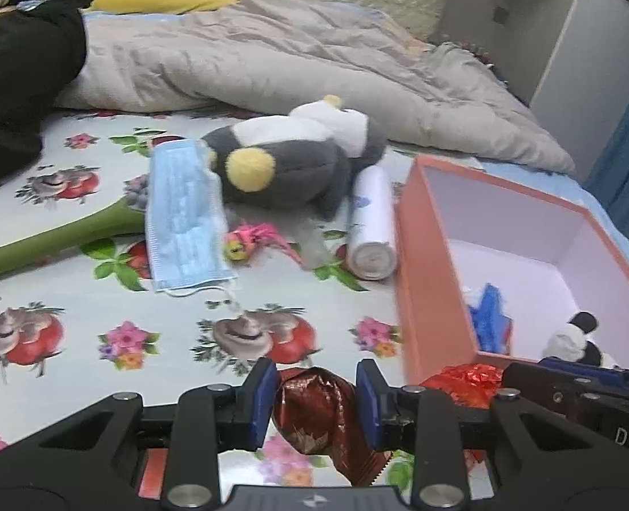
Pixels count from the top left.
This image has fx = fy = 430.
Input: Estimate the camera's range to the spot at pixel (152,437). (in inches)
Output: Approx. 3.5 inches.
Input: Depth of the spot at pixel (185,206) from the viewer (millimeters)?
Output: Approx. 481 millimeters.
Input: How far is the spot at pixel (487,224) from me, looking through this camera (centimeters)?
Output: Approx. 62.1 centimeters.
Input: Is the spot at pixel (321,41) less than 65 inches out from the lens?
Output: Yep.
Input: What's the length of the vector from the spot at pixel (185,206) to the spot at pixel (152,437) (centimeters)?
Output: Approx. 42.0 centimeters.
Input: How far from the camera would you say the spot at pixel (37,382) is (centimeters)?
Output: Approx. 31.3 centimeters.
